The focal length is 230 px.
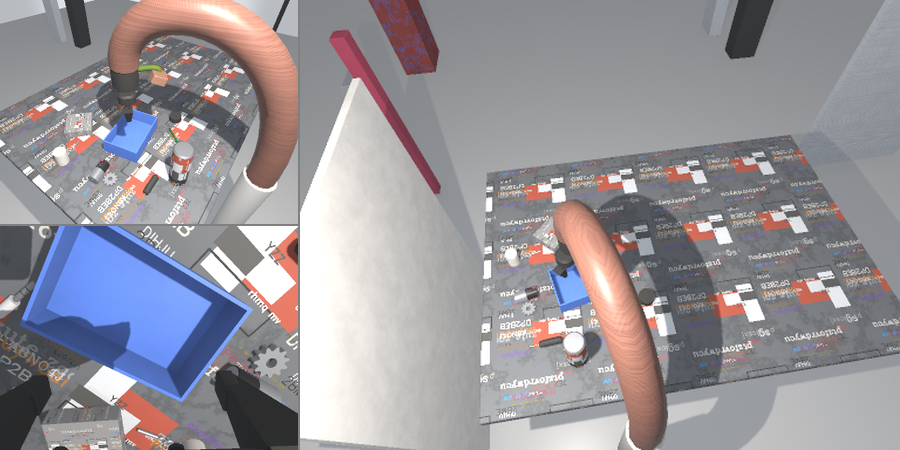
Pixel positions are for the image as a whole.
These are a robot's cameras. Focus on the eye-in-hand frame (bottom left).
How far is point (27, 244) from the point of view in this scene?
8.64 inches

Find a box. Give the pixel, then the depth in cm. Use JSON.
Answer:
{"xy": [85, 429], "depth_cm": 28.2}

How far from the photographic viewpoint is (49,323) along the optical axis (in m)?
0.224

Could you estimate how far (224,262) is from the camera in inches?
8.96

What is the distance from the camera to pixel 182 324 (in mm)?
252

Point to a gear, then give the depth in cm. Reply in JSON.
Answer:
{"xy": [273, 364], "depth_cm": 27.0}

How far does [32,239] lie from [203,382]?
244 mm

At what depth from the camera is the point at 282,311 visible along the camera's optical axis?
0.249 m

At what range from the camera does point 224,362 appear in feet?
0.905

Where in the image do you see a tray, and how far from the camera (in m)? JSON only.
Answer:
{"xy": [129, 305], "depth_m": 0.242}

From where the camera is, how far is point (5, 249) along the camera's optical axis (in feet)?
0.726

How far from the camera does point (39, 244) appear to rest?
22.0cm

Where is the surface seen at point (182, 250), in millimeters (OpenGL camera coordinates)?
(33, 87, -223)

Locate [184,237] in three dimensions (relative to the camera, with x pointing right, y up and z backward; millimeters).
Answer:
(34, 98, -218)

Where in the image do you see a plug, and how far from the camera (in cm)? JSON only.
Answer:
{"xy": [11, 302], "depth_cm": 23.1}
